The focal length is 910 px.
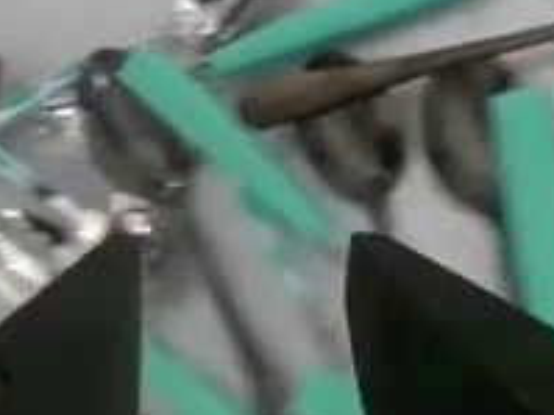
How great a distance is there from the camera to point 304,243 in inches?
13.04

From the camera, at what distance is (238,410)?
330 mm

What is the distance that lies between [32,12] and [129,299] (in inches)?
14.59

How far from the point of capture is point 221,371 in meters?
0.34

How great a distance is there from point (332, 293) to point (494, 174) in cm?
6.8

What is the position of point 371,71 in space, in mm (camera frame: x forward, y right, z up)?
(323, 33, 49)

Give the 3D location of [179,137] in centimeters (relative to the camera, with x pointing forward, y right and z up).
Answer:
(35.9, -4.0, 2.8)

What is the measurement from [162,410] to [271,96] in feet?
0.41

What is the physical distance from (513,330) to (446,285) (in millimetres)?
11

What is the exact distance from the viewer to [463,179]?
307 mm

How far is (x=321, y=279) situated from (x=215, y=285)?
0.140 ft

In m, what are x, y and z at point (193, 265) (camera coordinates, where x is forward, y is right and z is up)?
(0.355, -0.034, -0.023)

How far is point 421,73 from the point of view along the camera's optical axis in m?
0.32

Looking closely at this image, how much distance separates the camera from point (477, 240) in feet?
1.02

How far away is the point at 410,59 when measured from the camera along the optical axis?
319 mm

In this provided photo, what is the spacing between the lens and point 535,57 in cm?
31.3

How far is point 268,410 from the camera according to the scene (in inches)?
12.58

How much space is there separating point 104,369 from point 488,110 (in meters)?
0.25
